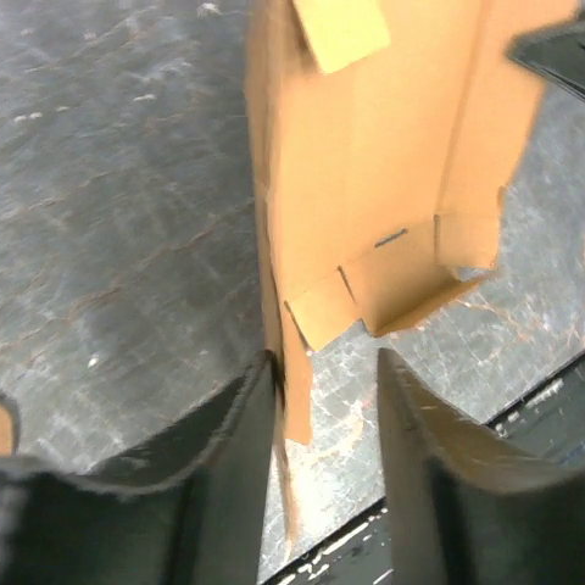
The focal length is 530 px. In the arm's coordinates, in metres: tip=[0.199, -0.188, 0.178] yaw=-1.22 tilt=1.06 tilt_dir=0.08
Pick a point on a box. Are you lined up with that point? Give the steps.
Box: at (393, 102)
Going straight down, the gripper lands at: (198, 359)
Gap right in the image ≈ 0.083 m
Gap up in the image ≈ 0.136 m
Image right, in the arm's axes = (cos(yaw), sin(yaw)) = (cos(-1.22), sin(-1.22)) = (0.344, -0.939)
Image up, in the arm's axes = (-sin(yaw), cos(yaw)) = (0.939, 0.344)
Move = gap right × image right + gap up × image up = 0.083 × (0.344, -0.939) + 0.136 × (0.939, 0.344) = (0.156, -0.031) m
Goal = tip + move = (0.199, -0.188) + (0.156, -0.031) = (0.355, -0.219) m
Distance to move = √(0.156² + (-0.031)²) = 0.159 m
Lined up (within 0.02 m)? 0.159 ≥ 0.02, so no
